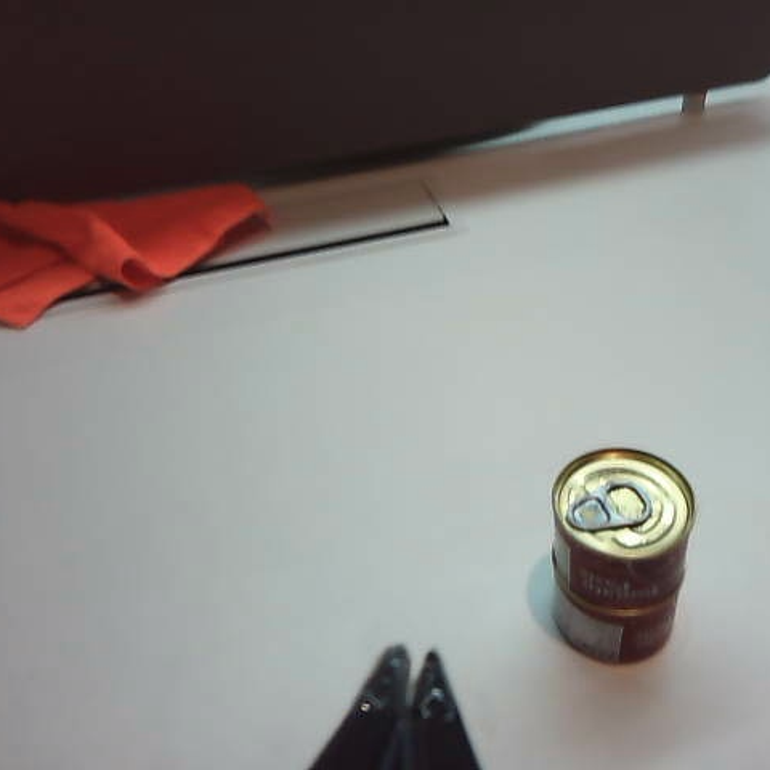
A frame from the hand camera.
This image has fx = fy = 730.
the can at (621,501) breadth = 5 centimetres.
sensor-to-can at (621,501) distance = 28 centimetres.
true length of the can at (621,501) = 9 centimetres.
